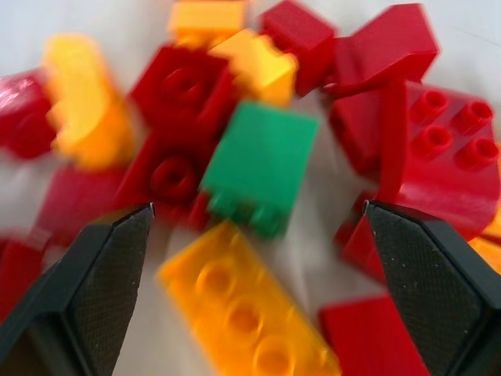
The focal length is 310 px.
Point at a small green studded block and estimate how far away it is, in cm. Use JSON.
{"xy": [253, 178], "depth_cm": 10.3}
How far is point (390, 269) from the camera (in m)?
0.087
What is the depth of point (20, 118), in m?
0.120
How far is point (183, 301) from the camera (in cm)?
9.8
